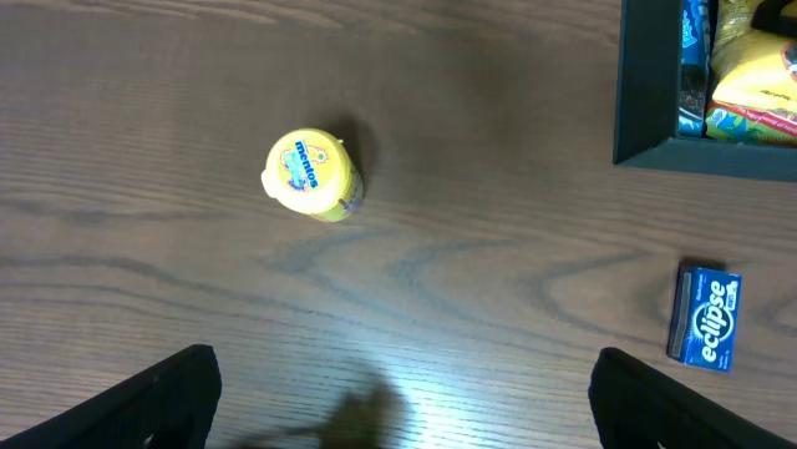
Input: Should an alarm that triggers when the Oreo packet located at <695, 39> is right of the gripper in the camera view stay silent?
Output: no
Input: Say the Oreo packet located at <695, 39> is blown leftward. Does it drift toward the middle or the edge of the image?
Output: the middle
